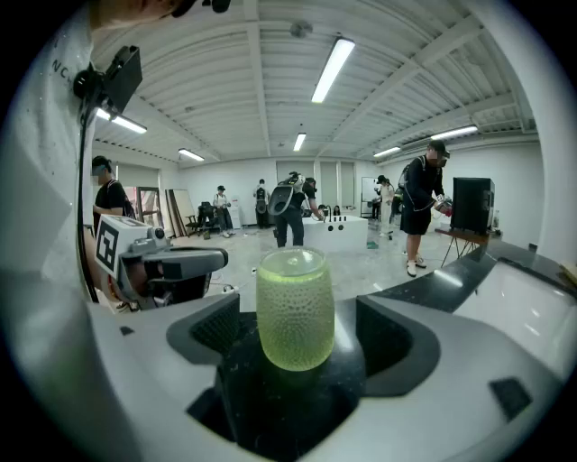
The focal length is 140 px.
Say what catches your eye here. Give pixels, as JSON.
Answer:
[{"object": "cup", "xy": [295, 309]}]

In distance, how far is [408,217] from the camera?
1.420m
